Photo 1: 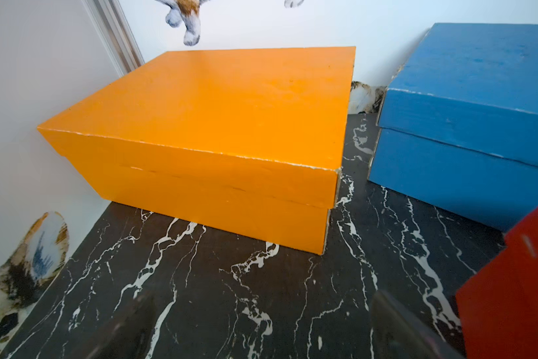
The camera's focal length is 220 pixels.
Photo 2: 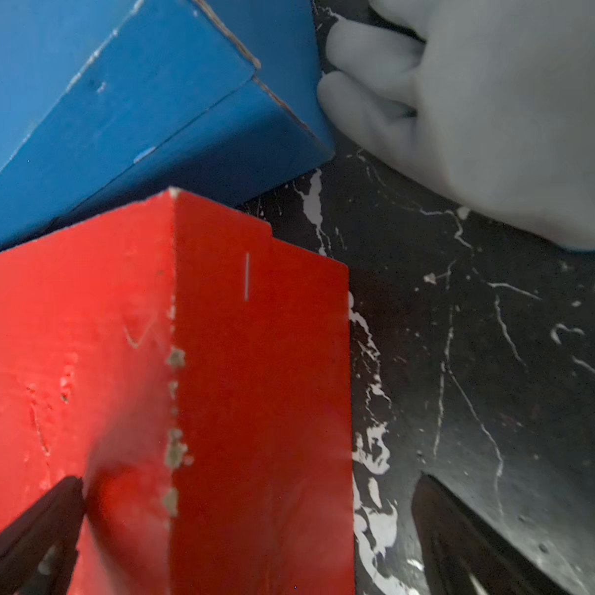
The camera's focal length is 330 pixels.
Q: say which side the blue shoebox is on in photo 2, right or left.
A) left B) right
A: A)
